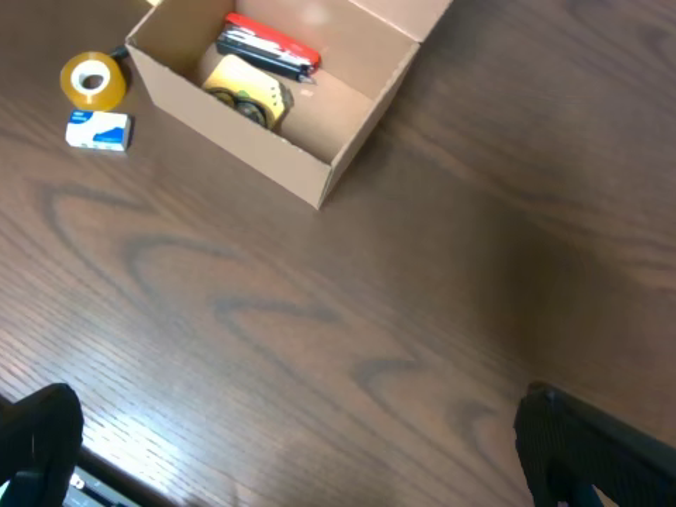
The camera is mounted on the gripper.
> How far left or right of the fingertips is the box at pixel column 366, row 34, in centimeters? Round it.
6 cm right.
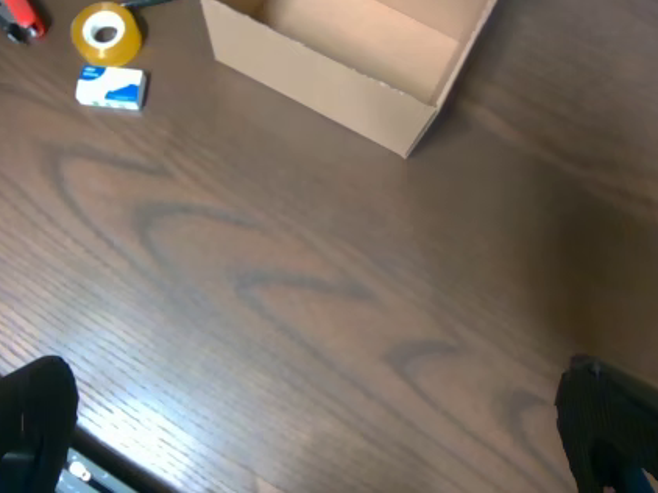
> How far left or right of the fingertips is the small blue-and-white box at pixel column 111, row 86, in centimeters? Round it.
17 cm left.
